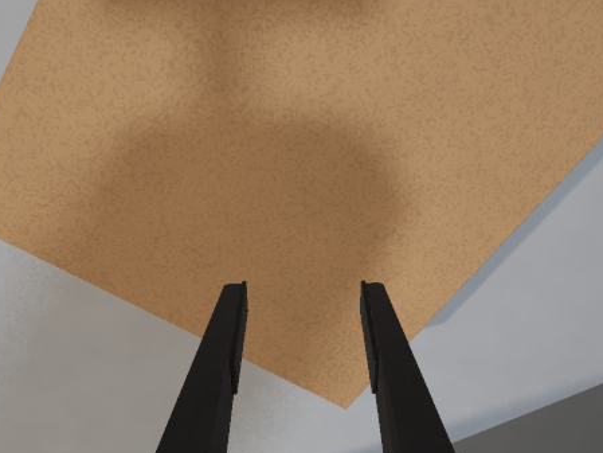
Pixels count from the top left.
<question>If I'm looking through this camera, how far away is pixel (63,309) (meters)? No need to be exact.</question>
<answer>about 0.29m</answer>
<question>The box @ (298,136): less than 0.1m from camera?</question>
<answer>no</answer>
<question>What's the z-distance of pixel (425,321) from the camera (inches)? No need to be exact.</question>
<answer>about 10in</answer>
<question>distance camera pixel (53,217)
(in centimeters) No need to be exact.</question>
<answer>about 22cm</answer>
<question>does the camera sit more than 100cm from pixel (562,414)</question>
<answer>yes</answer>
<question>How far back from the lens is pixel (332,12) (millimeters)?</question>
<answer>about 193mm</answer>
